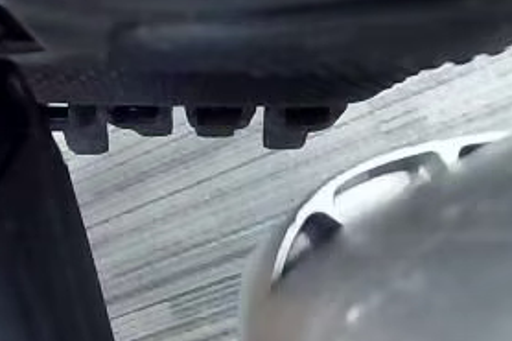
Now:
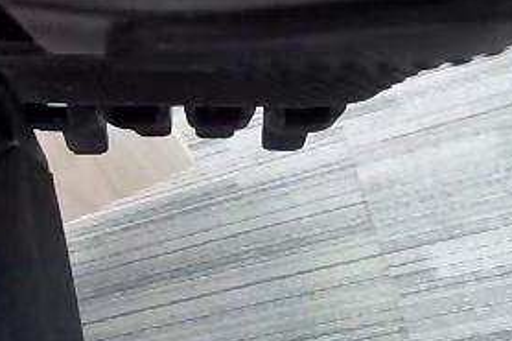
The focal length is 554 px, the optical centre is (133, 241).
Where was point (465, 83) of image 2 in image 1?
out of view
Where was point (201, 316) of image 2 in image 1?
[199, 203]
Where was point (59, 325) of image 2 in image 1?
on the gripper
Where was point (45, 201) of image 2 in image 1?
on the gripper
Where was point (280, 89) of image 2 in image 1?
on the gripper
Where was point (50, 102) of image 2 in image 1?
on the gripper
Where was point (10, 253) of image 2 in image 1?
on the gripper
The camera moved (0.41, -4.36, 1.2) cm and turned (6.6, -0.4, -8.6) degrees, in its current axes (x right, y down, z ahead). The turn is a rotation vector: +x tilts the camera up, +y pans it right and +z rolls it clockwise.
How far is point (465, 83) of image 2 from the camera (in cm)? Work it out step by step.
In image 1: out of view, so can't triangulate
Depth by eye ≈ 60.5 cm
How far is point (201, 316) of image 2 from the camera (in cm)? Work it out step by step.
In image 1: (199, 203)
Lens distortion: small
Corrected for the turn = (199, 203) rotated by (-6.6, 0.4, 8.6) degrees = (203, 277)
Disparity in y = 277 − 316 = -39 px
Pixels from centre = 277 − 241 = 36 px
Depth = (focal length × move down − pixels from centre × move ahead) ÷ disparity = (554 × (-4.36) − 36 × 1.2) ÷ (-39) = (-2415.44 − 43.2) ÷ (-39) = -2458.64 ÷ (-39) = 63.0 cm
